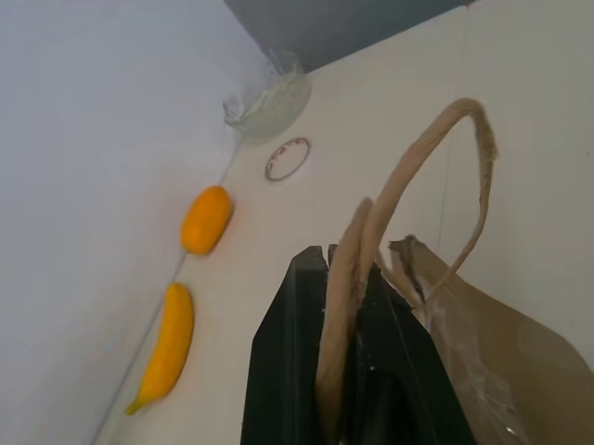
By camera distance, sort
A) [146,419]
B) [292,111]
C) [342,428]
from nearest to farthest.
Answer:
1. [342,428]
2. [146,419]
3. [292,111]

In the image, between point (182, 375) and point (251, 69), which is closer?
point (182, 375)

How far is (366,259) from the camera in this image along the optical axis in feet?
0.231

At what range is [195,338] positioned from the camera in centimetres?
46.4

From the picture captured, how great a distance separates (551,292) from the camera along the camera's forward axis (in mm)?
254

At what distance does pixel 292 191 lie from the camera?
522 millimetres

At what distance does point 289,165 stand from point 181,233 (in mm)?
194

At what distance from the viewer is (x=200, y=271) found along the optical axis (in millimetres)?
548

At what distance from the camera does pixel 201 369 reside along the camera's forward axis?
42.5 centimetres

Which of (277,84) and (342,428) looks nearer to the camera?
(342,428)

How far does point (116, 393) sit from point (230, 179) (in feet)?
1.222

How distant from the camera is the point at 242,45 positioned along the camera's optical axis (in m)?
0.761

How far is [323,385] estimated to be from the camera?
0.056m

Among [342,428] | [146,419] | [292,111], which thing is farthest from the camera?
[292,111]

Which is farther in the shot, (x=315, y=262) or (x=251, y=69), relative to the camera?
(x=251, y=69)

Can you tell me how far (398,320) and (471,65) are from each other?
18.79 inches

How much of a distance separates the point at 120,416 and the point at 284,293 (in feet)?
1.679

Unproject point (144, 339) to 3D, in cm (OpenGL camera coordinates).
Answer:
(-22.7, -17.0, -53.5)

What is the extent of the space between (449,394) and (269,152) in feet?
1.955

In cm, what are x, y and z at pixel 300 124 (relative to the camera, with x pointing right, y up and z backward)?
(0.0, 16.5, -62.3)

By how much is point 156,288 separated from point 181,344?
0.465 ft

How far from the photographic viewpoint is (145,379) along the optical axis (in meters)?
0.426

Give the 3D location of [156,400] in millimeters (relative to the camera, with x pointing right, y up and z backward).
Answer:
(-173, -214, -442)
